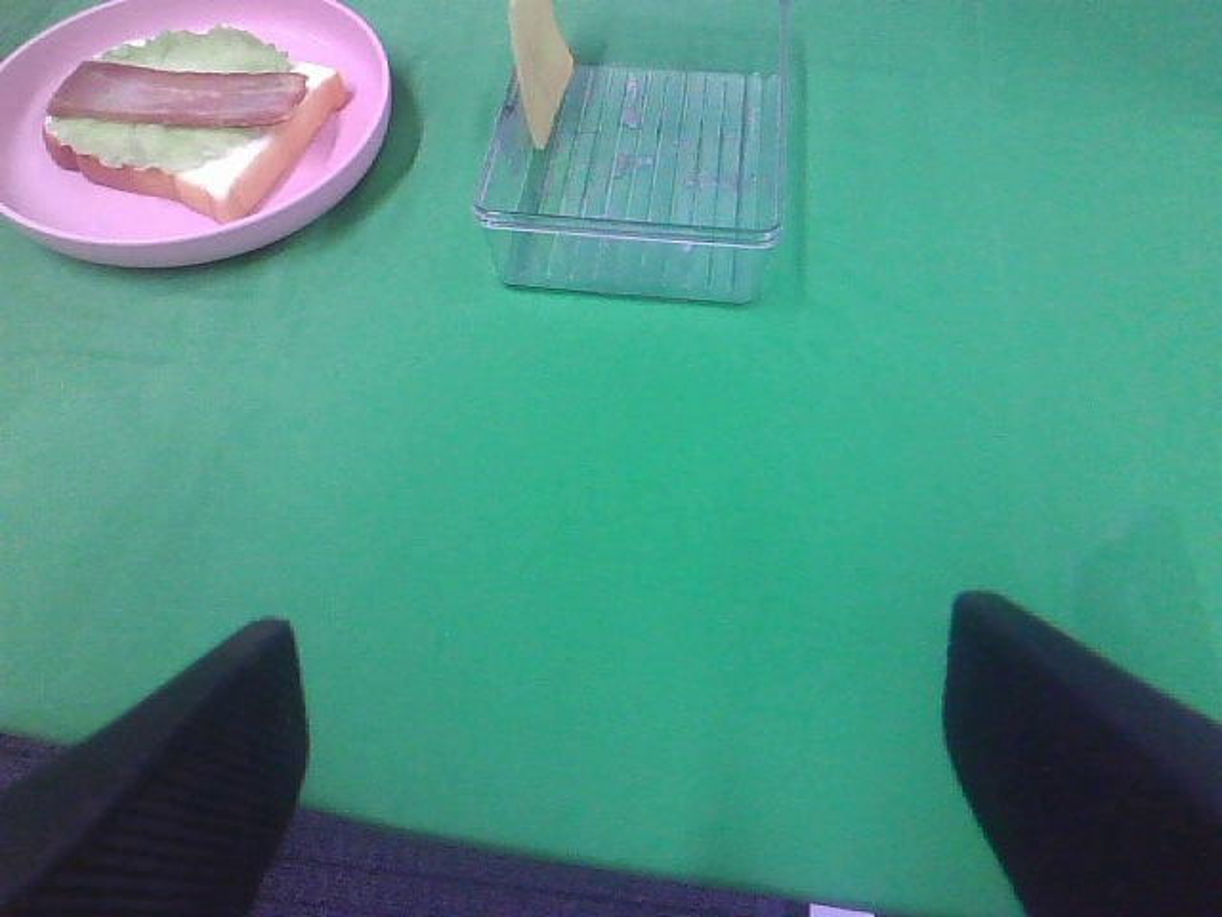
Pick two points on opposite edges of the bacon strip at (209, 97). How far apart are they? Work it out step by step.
Actual size ≈ 12.4 cm
Endpoints: (59, 88), (297, 103)
Apparent size = √((297 − 59)² + (103 − 88)²) = 238 px
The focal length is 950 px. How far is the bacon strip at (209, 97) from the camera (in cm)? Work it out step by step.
Distance = focal length × actual size ÷ apparent size = 950 × 12.4 ÷ 238 = 49.5 cm
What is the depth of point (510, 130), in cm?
46.2
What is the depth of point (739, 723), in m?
0.330
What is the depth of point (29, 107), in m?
0.504
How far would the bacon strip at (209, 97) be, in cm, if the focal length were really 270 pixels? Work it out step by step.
Distance = focal length × actual size ÷ apparent size = 270 × 12.4 ÷ 238 = 14.1 cm
